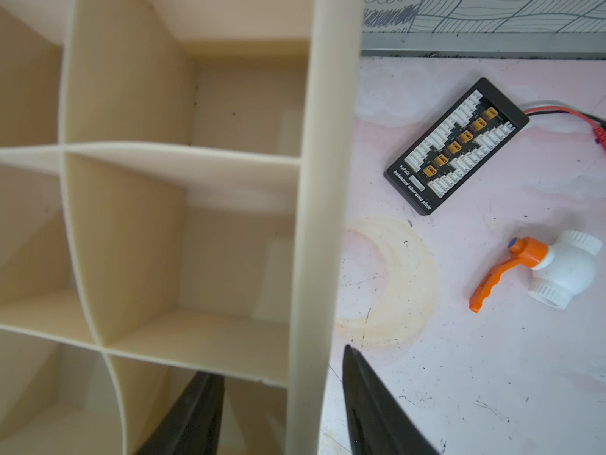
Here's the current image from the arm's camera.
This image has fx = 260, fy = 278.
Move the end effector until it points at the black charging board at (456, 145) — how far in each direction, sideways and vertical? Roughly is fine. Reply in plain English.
Translate 19 centimeters to the right and 3 centimeters up.

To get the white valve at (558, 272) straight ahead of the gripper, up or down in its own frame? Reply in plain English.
For pointing at the white valve at (558, 272), the required vertical shift in the gripper's own frame is down.

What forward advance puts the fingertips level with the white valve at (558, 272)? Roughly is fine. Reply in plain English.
Close to 15 centimeters.

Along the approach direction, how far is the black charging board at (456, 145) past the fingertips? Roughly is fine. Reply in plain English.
23 centimeters from the fingertips.

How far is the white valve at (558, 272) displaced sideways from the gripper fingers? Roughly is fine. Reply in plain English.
Best guess: 27 centimeters to the right.

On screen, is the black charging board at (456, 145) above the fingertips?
Yes.

